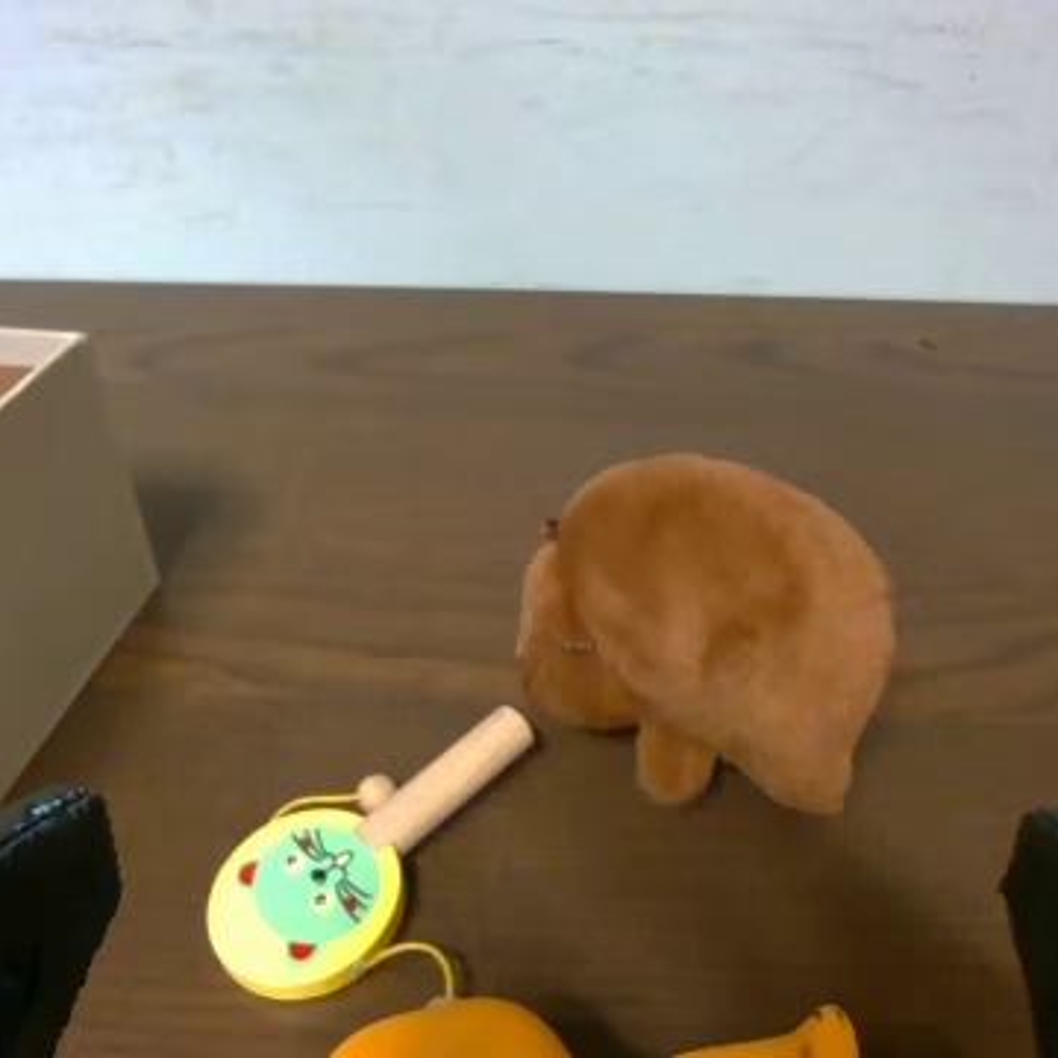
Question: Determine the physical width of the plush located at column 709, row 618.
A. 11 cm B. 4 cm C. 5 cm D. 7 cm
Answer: A.

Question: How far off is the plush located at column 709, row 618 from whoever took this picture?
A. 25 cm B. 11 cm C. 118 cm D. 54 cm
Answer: A.

